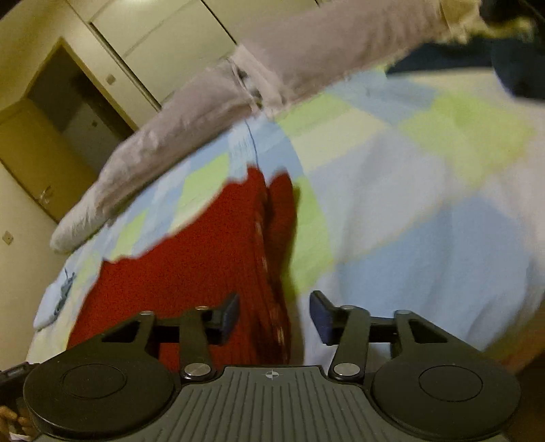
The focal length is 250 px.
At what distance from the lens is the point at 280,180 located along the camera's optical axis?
301 mm

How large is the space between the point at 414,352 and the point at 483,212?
0.522ft

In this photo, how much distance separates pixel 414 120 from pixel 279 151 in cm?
23.8

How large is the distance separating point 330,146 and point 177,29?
2169mm

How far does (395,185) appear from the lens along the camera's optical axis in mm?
220

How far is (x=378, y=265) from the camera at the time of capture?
178 millimetres

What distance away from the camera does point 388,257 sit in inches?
6.96

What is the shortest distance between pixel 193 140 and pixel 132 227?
324 millimetres

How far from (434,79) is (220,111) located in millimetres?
565

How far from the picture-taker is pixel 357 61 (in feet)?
1.691

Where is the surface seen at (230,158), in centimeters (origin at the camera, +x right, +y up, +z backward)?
(-9.6, 17.5, -55.7)

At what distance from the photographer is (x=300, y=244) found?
239mm

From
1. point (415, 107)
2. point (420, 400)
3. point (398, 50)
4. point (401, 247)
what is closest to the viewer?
point (420, 400)

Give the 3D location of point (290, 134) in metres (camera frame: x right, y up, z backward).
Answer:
(0.035, 0.194, -0.463)

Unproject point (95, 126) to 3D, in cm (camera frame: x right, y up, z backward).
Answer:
(-240.9, 146.8, -260.7)

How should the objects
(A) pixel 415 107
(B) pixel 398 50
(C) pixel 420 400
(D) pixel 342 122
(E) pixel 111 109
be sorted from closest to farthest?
(C) pixel 420 400, (A) pixel 415 107, (D) pixel 342 122, (B) pixel 398 50, (E) pixel 111 109

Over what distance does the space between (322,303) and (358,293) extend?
0.076 meters

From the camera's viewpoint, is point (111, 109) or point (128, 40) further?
point (111, 109)

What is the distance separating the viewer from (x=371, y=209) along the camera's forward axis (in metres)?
0.218

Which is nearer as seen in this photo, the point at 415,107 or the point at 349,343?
the point at 349,343

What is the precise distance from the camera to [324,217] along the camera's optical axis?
0.245 meters

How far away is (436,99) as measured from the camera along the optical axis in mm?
277

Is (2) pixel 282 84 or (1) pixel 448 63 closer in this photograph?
(1) pixel 448 63
